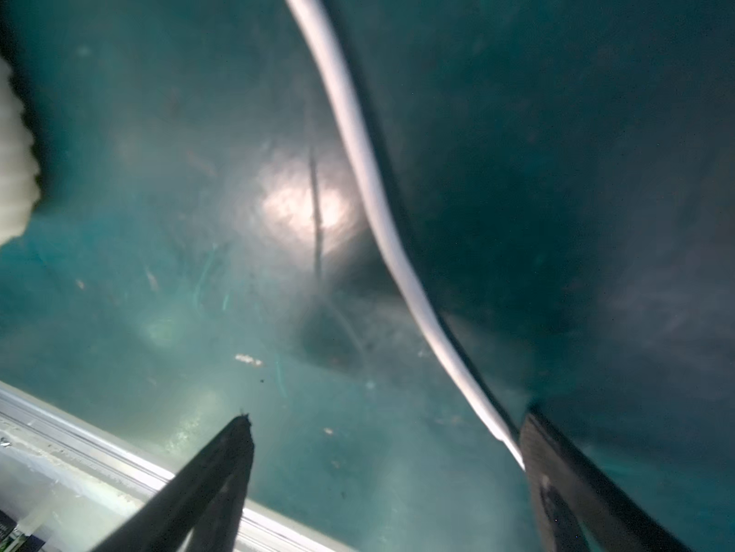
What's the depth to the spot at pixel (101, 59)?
0.077m
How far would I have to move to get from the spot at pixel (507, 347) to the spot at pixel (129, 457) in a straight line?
0.260m
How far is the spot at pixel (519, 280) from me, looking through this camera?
0.072m
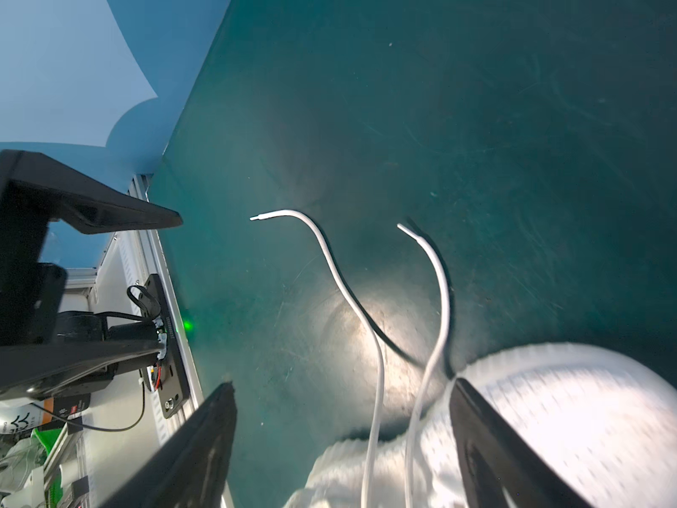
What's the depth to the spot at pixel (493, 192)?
0.179m
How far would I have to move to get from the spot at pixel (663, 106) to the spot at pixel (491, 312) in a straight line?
0.128m
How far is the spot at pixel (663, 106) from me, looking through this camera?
0.135m
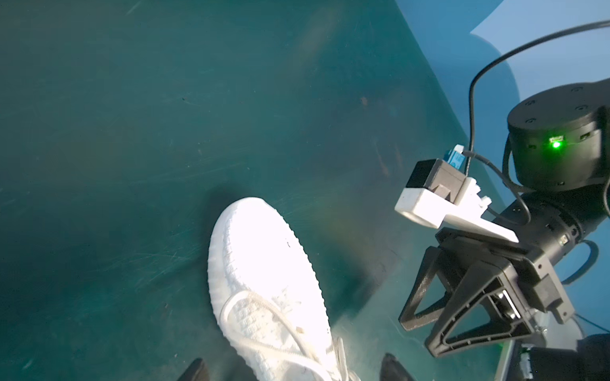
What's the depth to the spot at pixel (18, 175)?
0.161m
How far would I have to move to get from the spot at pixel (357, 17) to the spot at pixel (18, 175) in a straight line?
0.490m
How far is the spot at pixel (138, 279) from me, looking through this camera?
0.180m
